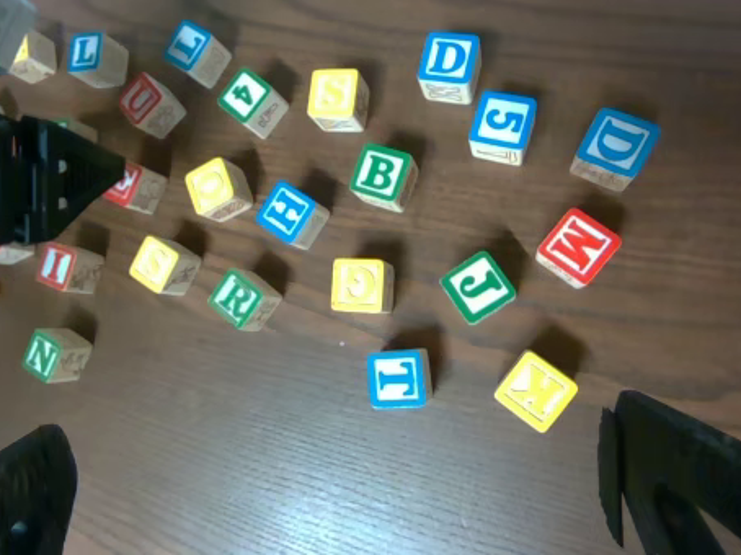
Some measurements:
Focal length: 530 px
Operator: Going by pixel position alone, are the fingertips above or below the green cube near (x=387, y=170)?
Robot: below
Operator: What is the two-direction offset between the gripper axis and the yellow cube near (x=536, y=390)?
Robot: right by 107 millimeters, then down by 100 millimeters
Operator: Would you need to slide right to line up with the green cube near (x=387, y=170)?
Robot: yes
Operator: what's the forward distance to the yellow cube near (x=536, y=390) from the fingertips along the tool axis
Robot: 144 millimeters
